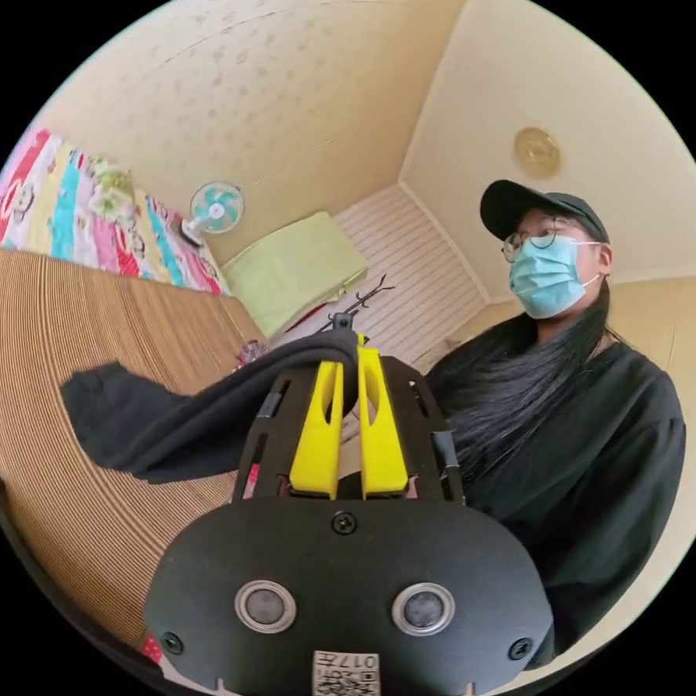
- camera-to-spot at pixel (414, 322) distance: 2.89m
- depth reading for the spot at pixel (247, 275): 2.25m
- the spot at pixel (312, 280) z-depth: 2.38m
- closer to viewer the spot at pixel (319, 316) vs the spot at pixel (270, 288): The spot at pixel (270, 288)
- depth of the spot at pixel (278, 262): 2.30m
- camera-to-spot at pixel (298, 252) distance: 2.34m
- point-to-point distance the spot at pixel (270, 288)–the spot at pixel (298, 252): 0.52m
